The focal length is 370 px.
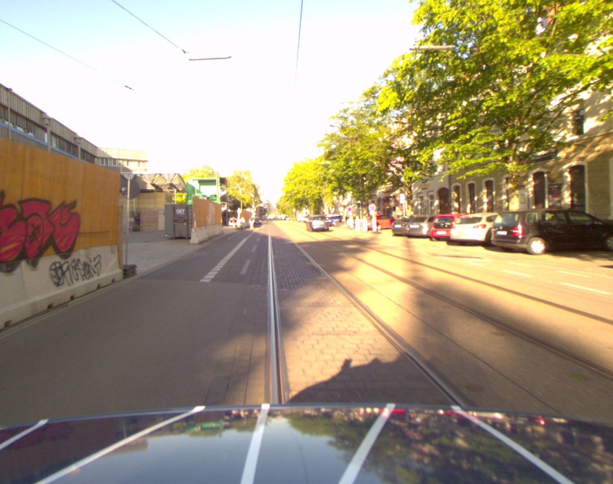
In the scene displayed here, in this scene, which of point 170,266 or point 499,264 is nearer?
point 499,264

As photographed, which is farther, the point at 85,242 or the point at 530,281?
the point at 530,281

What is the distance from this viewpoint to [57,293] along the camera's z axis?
6.88 metres

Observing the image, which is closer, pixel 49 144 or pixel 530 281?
pixel 530 281

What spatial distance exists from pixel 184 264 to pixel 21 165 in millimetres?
8769

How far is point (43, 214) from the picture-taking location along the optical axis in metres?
6.41

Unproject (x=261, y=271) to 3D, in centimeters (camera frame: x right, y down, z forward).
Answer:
(-146, 87, 1126)

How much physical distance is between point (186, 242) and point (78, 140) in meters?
46.0

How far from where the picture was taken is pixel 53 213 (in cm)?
668

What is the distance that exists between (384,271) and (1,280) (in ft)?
28.7

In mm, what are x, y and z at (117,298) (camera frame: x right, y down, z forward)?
(-4396, 1296, 8129)

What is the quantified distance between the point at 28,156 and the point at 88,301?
3476 mm

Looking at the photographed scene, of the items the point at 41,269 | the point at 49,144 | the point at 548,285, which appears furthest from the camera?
the point at 49,144

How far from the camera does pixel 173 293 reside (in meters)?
8.54

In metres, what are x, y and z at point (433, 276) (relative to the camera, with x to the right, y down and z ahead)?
(3.11, 0.84, 9.87)

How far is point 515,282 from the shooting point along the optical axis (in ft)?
29.4

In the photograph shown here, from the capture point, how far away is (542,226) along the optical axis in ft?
46.2

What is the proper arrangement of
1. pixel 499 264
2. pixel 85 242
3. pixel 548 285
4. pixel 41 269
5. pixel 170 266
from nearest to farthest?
pixel 41 269 < pixel 85 242 < pixel 548 285 < pixel 499 264 < pixel 170 266

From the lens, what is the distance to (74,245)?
7.60 m

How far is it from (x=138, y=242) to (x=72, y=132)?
139 feet

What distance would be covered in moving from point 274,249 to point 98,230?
10015mm

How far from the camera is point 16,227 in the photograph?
18.7 ft

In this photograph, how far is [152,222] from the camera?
40582 mm
